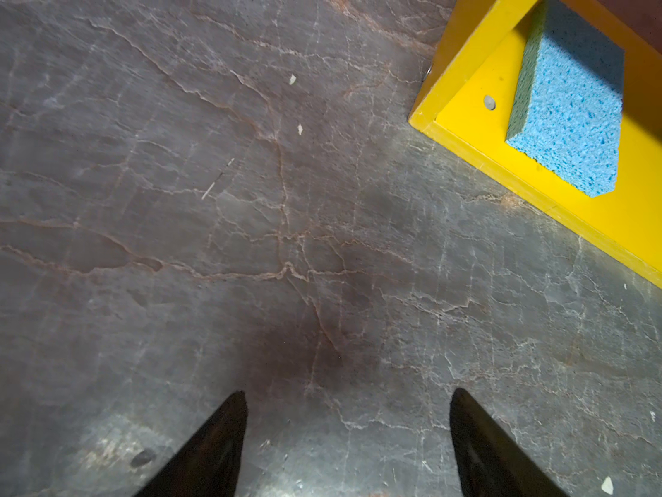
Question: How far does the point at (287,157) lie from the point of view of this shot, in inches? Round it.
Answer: 6

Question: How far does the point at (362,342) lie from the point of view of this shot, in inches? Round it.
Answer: 6

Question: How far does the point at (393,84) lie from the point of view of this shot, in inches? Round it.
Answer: 7

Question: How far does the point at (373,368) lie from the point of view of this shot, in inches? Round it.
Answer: 6

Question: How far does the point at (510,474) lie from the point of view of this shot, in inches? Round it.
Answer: 2

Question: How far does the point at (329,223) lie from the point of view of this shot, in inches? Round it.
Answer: 6

